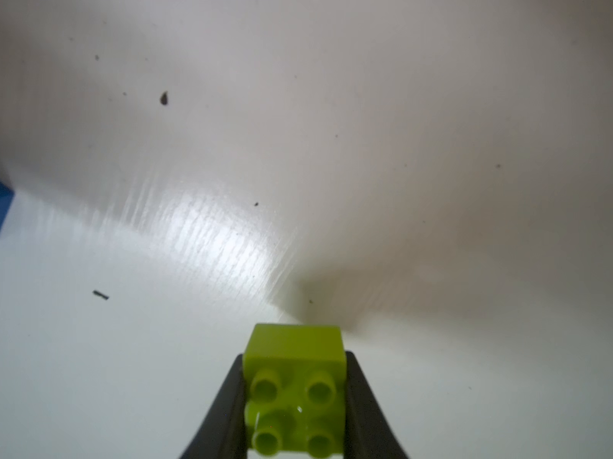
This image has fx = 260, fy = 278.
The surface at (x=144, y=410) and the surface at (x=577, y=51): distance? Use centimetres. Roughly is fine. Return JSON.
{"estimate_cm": 24}
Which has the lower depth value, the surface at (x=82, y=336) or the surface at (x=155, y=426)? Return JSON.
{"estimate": "surface at (x=82, y=336)"}
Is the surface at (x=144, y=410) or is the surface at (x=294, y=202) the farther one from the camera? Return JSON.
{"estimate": "surface at (x=144, y=410)"}
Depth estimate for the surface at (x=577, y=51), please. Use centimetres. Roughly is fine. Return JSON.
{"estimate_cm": 8}
